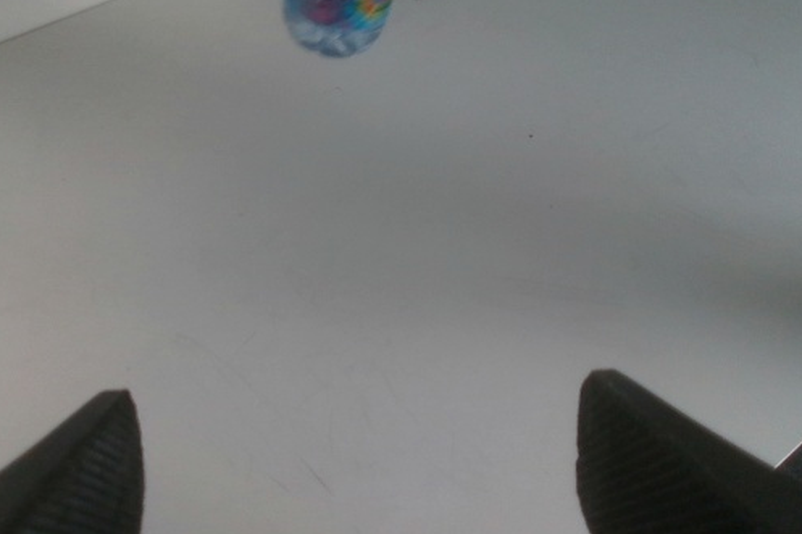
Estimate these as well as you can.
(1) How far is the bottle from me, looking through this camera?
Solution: 398 millimeters.
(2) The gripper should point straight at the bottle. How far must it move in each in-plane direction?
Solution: Left by 7 millimeters, then up by 53 millimeters.
